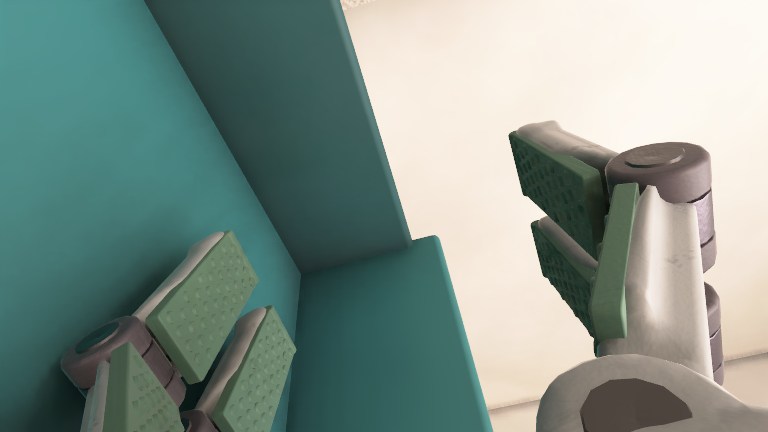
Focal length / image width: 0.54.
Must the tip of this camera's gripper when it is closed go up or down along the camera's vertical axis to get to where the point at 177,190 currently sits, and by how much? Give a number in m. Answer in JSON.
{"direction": "up", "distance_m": 0.024}

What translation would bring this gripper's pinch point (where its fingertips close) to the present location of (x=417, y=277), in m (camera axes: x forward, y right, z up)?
(0.100, 0.016, -0.018)

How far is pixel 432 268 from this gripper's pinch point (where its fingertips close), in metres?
0.106

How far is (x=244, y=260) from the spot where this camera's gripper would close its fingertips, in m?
0.047

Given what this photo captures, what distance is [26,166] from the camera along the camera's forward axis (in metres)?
0.092

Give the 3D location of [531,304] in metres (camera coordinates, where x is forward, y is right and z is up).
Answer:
(1.152, 0.403, -0.242)

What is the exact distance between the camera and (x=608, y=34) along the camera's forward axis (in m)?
0.711

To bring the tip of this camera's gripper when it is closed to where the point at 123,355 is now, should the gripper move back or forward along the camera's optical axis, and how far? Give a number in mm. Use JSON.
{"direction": "back", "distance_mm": 48}

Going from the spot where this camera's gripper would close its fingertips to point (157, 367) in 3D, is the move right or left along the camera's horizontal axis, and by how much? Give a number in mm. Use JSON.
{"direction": "left", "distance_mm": 52}

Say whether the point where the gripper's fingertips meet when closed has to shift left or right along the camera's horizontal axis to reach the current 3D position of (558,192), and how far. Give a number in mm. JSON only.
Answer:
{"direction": "right", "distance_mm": 38}

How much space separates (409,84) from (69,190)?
68.4 centimetres

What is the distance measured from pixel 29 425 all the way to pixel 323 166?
0.488ft

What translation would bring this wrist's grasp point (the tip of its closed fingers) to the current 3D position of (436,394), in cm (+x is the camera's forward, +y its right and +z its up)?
(4.9, 2.0, -6.0)

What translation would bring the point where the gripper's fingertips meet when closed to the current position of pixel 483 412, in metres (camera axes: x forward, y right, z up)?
(0.039, 0.037, -0.063)

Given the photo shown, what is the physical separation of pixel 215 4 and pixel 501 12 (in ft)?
2.047

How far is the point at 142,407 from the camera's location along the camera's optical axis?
6.8 centimetres

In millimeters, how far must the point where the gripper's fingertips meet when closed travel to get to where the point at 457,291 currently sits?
999

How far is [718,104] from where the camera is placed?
0.812m

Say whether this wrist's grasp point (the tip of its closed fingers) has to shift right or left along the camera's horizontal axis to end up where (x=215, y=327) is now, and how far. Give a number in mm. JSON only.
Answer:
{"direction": "left", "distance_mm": 46}

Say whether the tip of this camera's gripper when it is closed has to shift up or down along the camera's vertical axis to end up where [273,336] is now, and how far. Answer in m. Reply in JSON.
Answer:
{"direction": "down", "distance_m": 0.024}
